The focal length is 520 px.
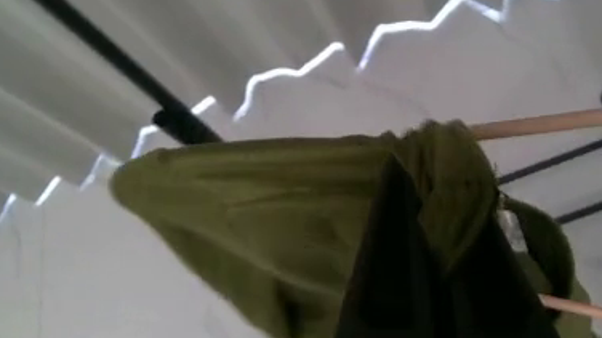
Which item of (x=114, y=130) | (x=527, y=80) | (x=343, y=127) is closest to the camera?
(x=527, y=80)

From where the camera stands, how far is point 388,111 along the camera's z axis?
140.7 cm

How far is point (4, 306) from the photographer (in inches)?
66.03

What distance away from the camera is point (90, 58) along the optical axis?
1.421 meters

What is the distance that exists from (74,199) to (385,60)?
42.12 inches

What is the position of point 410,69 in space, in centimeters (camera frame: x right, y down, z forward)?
(31.4, -28.0, 143.4)

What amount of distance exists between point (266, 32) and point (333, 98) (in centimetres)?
25.9

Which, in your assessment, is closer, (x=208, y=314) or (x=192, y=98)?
(x=208, y=314)

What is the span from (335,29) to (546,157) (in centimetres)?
65.4

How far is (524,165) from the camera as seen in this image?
1.190 m

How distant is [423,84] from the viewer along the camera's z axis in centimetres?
139.8

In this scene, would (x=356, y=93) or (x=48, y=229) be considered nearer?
(x=356, y=93)

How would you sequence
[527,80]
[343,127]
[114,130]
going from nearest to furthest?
[527,80], [343,127], [114,130]

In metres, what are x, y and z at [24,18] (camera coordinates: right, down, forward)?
(-0.622, -0.344, 1.287)

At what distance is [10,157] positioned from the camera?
1654mm

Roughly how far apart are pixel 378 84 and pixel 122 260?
0.895 m

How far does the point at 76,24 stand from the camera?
0.558 m

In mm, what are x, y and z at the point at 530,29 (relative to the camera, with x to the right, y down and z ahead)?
(625, -381, 1331)

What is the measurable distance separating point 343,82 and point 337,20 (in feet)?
0.640

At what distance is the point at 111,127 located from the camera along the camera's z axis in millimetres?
1652

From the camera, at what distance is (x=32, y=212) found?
5.896 ft

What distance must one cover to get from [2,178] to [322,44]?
3.472 ft

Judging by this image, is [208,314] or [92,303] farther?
[92,303]
